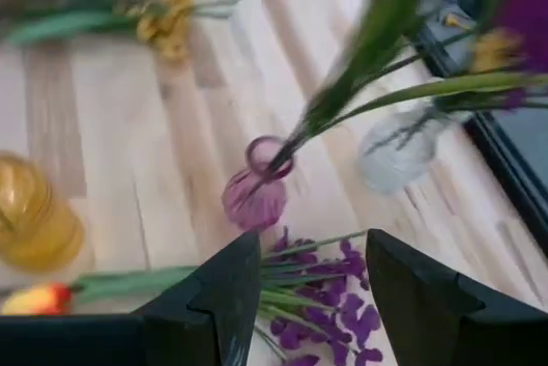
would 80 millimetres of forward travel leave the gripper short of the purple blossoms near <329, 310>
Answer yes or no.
yes
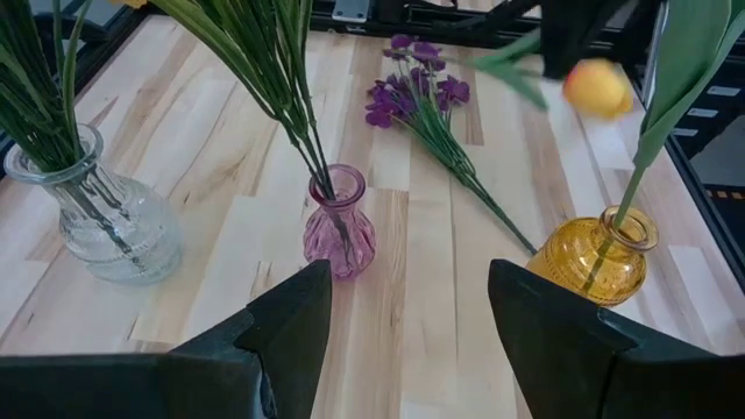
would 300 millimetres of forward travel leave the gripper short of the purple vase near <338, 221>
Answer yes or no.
no
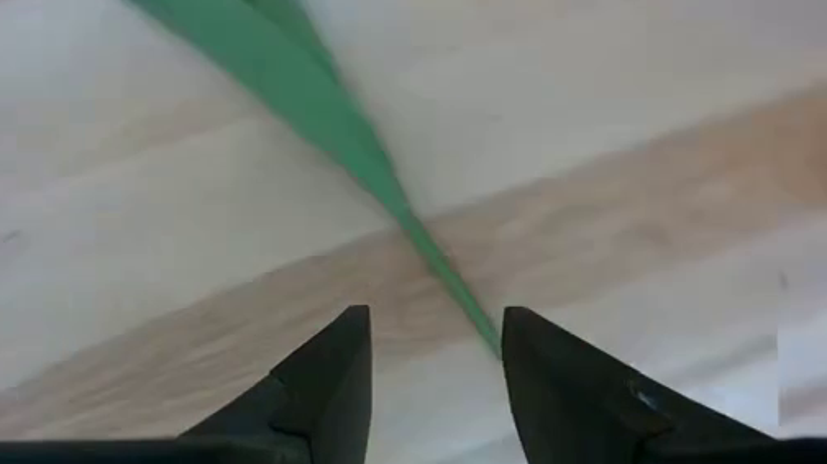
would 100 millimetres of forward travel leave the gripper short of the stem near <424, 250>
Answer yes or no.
no
